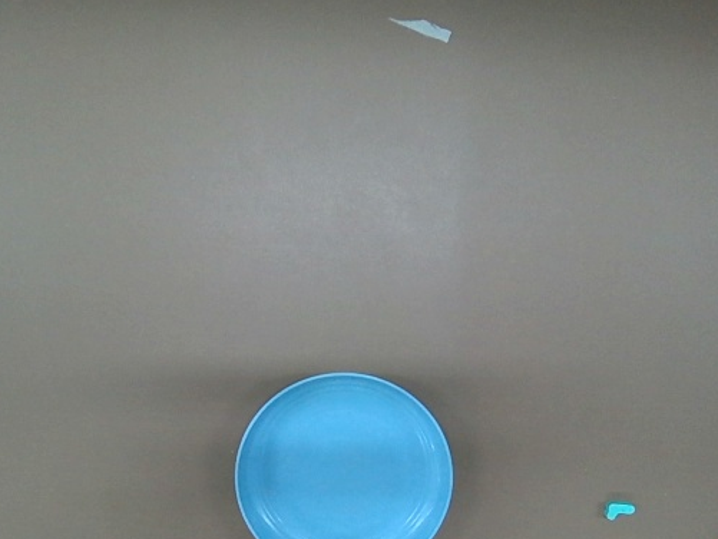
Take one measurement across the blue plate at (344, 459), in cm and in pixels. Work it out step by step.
Real span ≈ 19.7 cm
Edge pixels: (235, 477), (452, 477)
Span in pixels = 452 − 235 = 217 px
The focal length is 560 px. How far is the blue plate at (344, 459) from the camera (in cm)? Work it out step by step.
Depth = focal length × real span / span in pixels = 560 × 19.7 / 217 = 50.8 cm
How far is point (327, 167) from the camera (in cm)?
49.2
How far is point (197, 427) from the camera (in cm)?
52.4
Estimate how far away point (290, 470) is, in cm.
52.4
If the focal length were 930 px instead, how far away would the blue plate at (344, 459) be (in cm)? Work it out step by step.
Depth = focal length × real span / span in pixels = 930 × 19.7 / 217 = 84.4 cm
